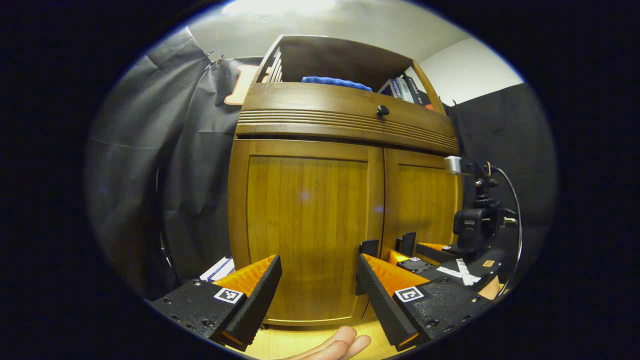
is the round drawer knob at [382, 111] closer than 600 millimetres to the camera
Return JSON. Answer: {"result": true}
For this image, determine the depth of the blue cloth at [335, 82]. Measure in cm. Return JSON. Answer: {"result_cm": 32.5}
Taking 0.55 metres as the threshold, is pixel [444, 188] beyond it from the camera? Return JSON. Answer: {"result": false}
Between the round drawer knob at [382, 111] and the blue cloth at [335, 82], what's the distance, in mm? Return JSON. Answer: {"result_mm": 150}
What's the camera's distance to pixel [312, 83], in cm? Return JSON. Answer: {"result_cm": 29.4}
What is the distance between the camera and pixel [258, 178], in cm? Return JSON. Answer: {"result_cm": 25.4}
